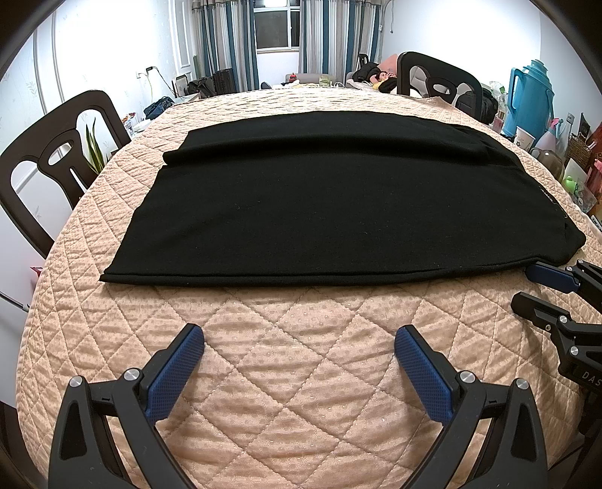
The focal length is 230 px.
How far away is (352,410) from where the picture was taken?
0.290 feet

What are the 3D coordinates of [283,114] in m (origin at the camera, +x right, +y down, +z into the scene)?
(-0.023, -0.232, 0.319)

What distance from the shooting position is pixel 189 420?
0.083 meters

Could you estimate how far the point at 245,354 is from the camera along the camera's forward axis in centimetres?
10.7

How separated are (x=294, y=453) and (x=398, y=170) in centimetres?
24.1

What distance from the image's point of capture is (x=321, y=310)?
0.401ft

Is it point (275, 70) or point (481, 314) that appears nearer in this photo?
point (481, 314)

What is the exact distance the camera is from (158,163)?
9.55 inches

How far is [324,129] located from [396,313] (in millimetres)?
249

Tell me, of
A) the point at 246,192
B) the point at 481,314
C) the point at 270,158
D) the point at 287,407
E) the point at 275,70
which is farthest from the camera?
the point at 275,70

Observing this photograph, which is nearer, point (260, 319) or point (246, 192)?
point (260, 319)

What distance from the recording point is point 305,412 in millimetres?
89

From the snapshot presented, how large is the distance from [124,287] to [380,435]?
17.9 cm

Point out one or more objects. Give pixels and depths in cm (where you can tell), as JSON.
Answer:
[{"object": "blue thermos", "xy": [531, 102]}, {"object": "peach quilted cloth", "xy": [301, 376], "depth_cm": 10.0}]

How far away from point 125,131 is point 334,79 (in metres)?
3.894

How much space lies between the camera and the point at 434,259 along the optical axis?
5.45 inches

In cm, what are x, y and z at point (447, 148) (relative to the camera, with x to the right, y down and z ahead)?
(19.8, -14.5, 23.2)

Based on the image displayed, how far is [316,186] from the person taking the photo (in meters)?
0.186
